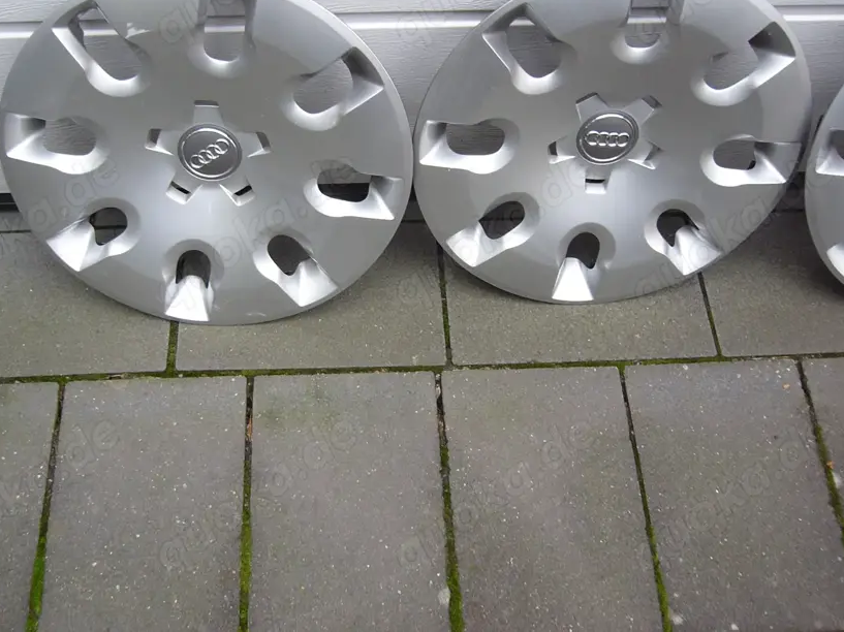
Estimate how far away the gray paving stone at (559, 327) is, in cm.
123.6
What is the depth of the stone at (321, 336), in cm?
122.8
